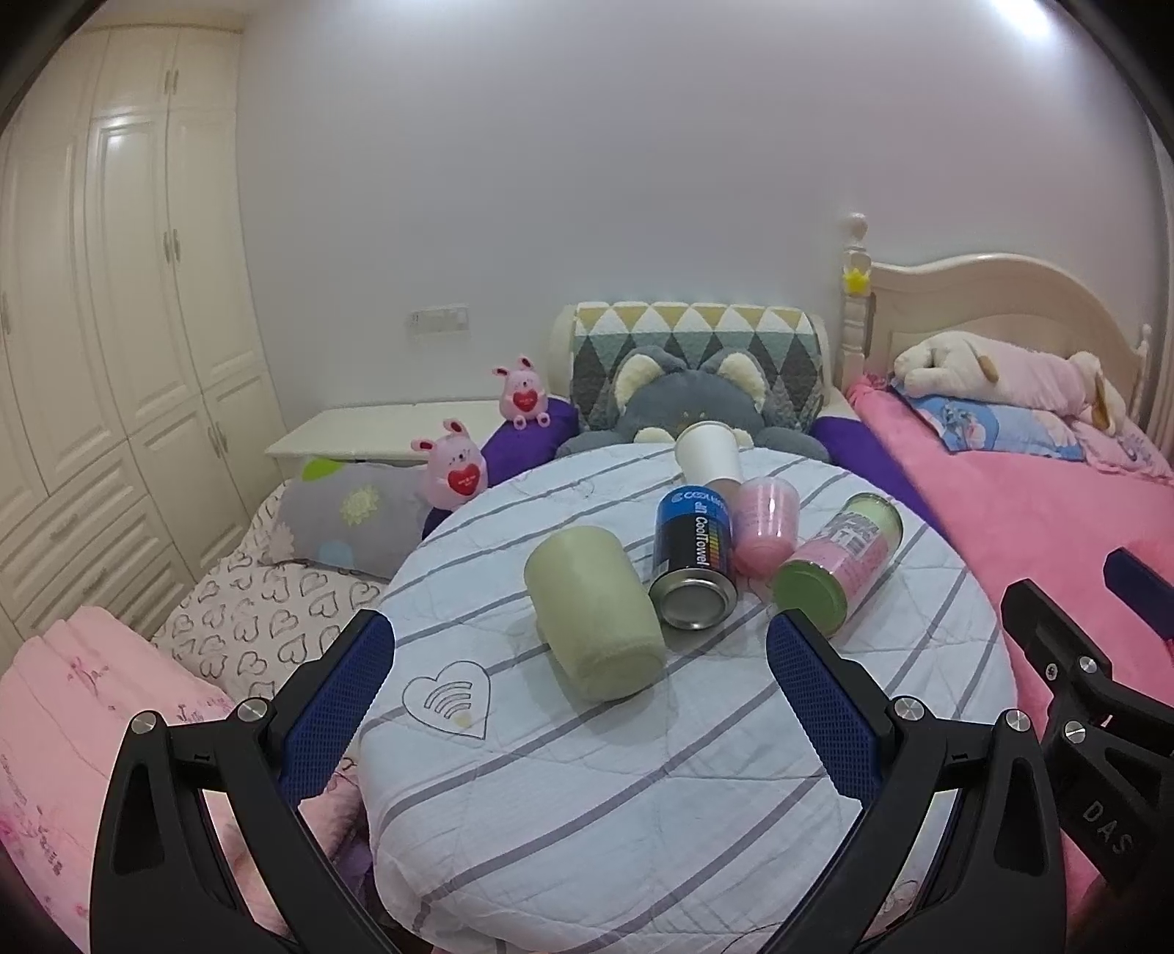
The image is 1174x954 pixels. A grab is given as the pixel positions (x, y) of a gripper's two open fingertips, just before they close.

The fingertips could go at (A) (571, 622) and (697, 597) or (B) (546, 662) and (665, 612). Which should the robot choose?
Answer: B

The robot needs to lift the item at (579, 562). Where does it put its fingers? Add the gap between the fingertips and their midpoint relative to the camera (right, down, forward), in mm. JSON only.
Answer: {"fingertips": [[532, 624], [647, 579]], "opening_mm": 87, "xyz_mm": [11, 80, 297]}

